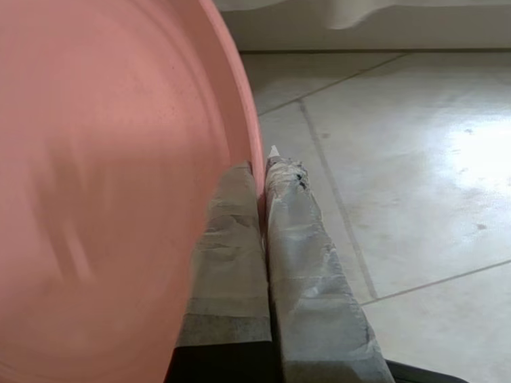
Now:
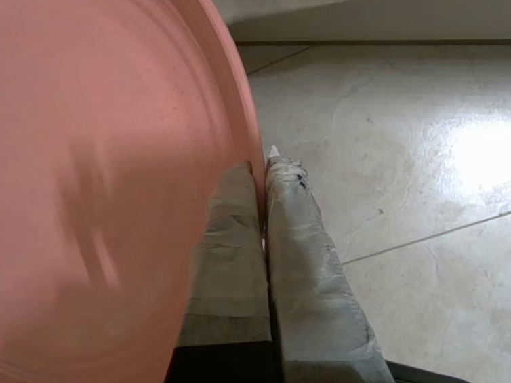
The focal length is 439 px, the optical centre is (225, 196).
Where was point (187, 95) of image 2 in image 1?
moved
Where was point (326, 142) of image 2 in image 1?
[421, 154]
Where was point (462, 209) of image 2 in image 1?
out of view
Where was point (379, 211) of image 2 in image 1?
[480, 227]
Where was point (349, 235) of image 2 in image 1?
[447, 252]
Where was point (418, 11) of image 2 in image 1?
out of view
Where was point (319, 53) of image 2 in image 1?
[414, 60]
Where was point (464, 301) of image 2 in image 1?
out of view
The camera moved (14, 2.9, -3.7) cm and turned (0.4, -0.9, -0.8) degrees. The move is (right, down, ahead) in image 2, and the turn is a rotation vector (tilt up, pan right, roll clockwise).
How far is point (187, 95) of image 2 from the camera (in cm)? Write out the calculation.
In image 1: it moved, so can't triangulate
Estimated depth ≈ 15.5 cm
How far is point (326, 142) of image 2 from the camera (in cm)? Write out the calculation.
In image 1: (421, 154)
Lens distortion: small
With the camera's turn undone = (421, 154) rotated by (-0.4, 0.9, 0.8) degrees = (430, 160)
Shift in x = 430 − 326 = 104 px
Pixels from centre = 430 − 225 = 205 px
Depth = (focal length × move right − pixels from centre × move ahead) ÷ shift = (439 × 14 − 205 × (-3.7)) ÷ 104 = (6146 − (-758.5)) ÷ 104 = 6904.5 ÷ 104 = 66.4 cm
